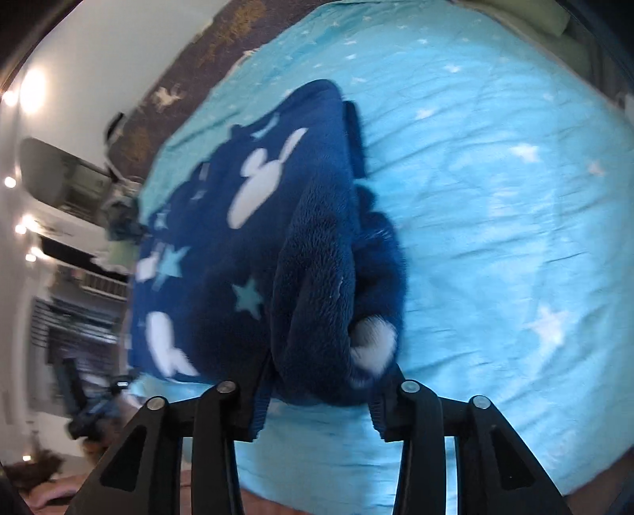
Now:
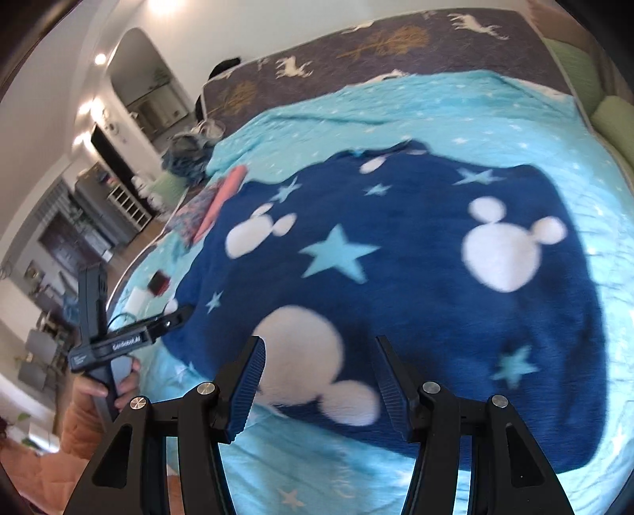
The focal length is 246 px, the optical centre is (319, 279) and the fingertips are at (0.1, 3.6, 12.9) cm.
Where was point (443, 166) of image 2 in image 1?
[245, 139]
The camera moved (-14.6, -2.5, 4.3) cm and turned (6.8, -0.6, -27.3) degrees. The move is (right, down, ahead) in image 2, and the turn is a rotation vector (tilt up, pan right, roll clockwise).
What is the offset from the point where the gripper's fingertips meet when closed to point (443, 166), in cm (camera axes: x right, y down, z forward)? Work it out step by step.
Match in image 1: (245, 139)
Lens distortion: too large to triangulate
Depth by eye ≈ 21.7 cm
Right of the camera ≈ 13.1 cm
Down from the camera ≈ -12.0 cm
From the fingertips = (right, down, depth) − fingertips = (13.1, -12.0, 21.7) − (0.1, 3.6, 12.9) = (13.0, -15.6, 8.8) cm
Between the fingers? no
